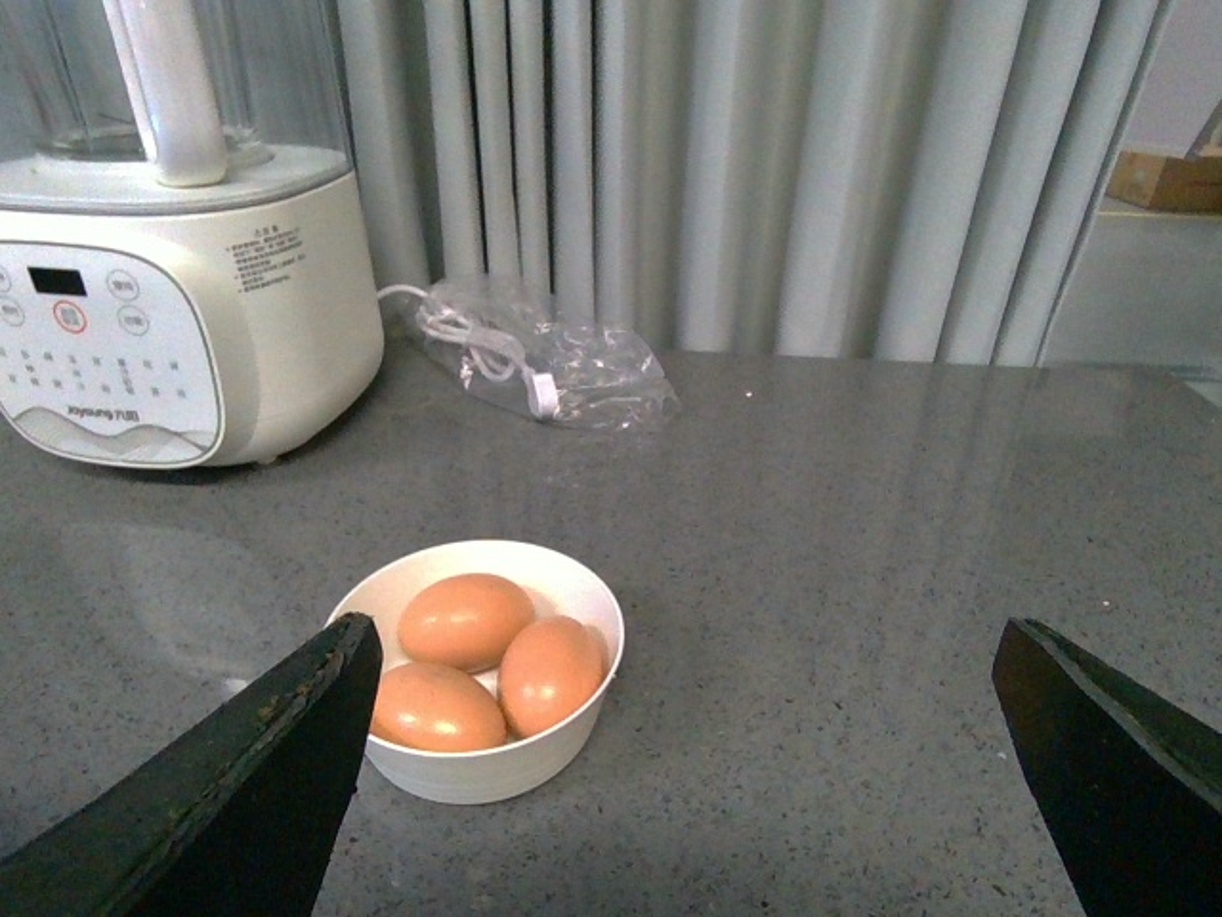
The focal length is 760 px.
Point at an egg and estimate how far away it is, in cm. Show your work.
Position in the image: (464, 619)
Edge pixels: (407, 607), (517, 631)
Span in pixels = √((517 − 407)² + (631 − 607)²) = 113 px
True span ≈ 4.9 cm
Depth = focal length × true span ÷ span in pixels = 760 × 4.9 ÷ 113 = 33.0 cm
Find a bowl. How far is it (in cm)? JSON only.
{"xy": [562, 587], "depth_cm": 34.2}
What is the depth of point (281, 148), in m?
0.535
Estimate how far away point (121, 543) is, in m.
0.424
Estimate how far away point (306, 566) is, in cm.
40.9
